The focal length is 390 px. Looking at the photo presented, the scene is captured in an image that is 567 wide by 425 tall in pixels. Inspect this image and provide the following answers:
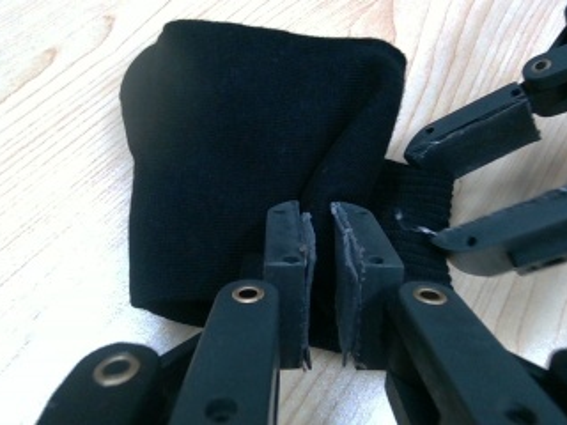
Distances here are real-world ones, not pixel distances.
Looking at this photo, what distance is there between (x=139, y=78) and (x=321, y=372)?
0.109 metres

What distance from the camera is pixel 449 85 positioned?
18.4 cm

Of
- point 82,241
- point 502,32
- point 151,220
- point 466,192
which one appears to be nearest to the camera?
point 151,220

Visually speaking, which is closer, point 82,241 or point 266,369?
point 266,369

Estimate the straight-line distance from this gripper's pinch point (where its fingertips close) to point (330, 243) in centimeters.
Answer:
1.5

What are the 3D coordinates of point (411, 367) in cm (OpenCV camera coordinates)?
(2.2, 2.7, 6.7)

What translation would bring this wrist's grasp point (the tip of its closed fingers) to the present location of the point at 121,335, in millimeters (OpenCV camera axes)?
(-57, 29, 0)

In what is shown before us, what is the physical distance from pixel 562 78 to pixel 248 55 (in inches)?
3.82

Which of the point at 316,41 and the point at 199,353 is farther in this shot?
the point at 316,41

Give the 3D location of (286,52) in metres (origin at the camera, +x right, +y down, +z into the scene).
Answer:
(0.001, -0.042, 0.102)

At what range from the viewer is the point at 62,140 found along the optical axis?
0.147m

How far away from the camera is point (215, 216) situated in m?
0.096

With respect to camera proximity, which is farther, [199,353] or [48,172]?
[48,172]

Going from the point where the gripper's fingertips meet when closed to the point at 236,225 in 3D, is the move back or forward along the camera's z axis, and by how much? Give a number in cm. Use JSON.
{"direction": "back", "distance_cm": 1.8}

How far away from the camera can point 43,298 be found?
0.117 metres

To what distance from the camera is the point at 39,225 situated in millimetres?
129

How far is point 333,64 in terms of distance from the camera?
0.101 m

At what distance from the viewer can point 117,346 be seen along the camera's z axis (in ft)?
0.201

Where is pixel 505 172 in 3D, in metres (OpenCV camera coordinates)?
(0.093, -0.017, 0.161)

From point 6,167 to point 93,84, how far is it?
5.0 cm

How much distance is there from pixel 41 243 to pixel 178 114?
6.7 centimetres

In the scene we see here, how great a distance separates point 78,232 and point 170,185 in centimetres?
5.3

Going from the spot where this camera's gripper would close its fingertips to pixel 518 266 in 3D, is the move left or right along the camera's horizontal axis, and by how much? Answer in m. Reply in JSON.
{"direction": "right", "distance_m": 0.057}

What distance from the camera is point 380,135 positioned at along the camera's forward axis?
0.323ft

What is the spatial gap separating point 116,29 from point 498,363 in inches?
7.91

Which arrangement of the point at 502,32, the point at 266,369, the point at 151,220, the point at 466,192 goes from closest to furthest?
the point at 266,369, the point at 151,220, the point at 466,192, the point at 502,32

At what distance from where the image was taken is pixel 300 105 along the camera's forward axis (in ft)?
0.330
